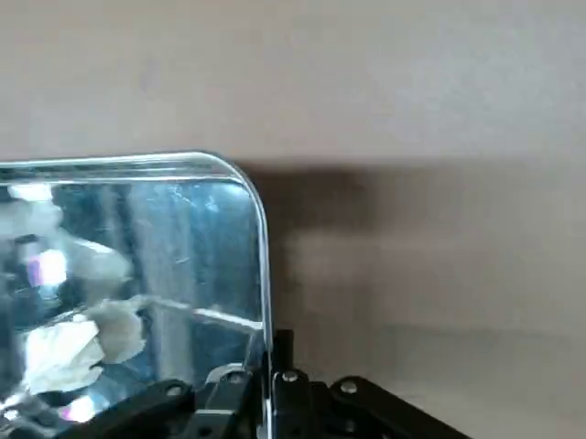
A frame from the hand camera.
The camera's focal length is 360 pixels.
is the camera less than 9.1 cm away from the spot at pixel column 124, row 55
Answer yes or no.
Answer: No.
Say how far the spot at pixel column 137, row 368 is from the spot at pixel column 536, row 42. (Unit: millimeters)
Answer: Roughly 224 mm in a straight line.
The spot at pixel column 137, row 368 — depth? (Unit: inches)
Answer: Depth: 7.1 in.
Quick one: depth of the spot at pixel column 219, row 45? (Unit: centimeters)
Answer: Approximately 16.3 cm.
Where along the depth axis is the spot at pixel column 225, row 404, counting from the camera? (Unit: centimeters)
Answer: 9.3 cm or so.
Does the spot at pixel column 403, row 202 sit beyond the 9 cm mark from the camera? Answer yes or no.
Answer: Yes.
